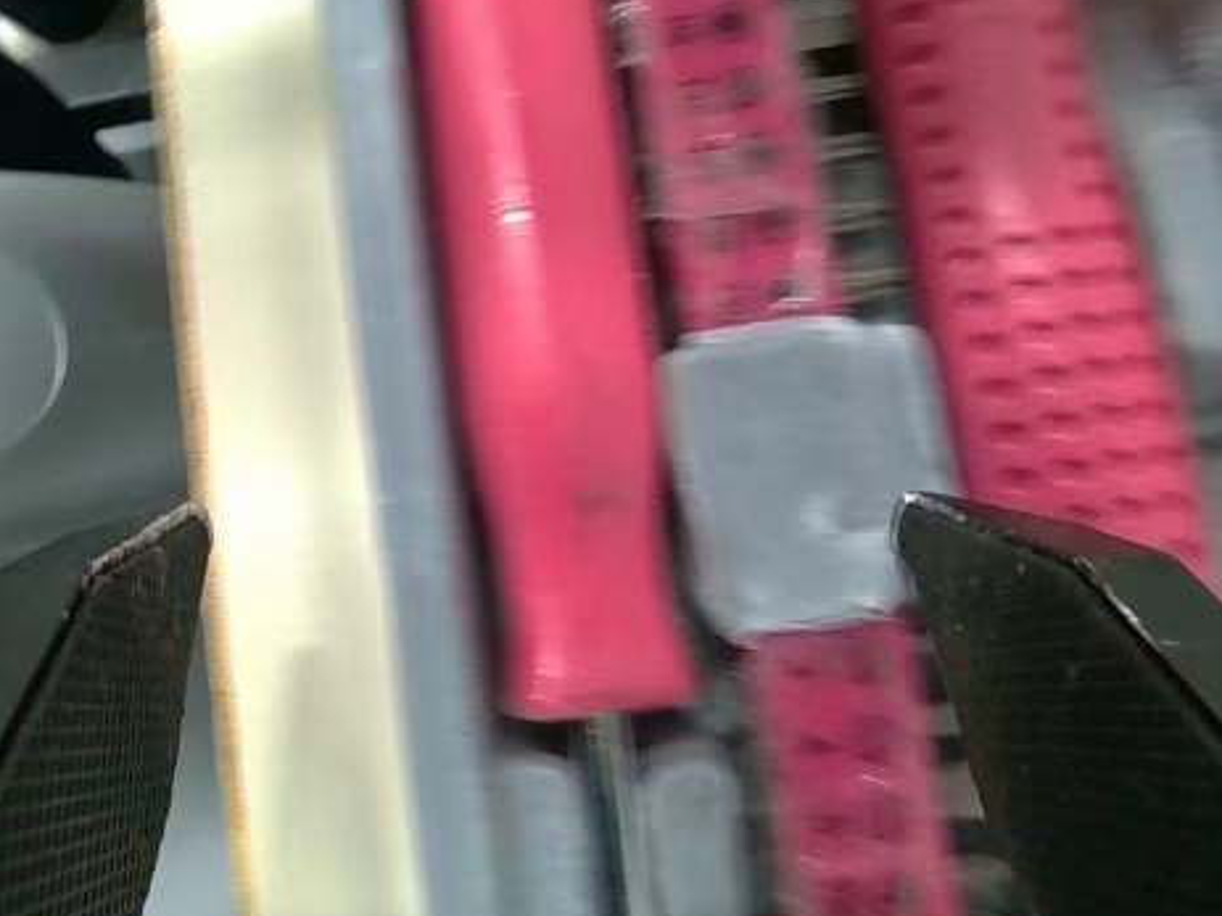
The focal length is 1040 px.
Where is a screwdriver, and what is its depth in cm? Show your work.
Pixel: (542, 262)
Edge pixels: (484, 519), (660, 497)
Size in pixels = sqrt((660 - 484)**2 + (519 - 497)**2) = 177 px
True size ~ 1.9 cm
Depth = focal length * true size / size in pixels = 1040 * 1.9 / 177 = 11.2 cm
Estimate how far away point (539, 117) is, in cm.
11.4
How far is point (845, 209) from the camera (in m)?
0.115
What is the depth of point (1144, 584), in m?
0.070
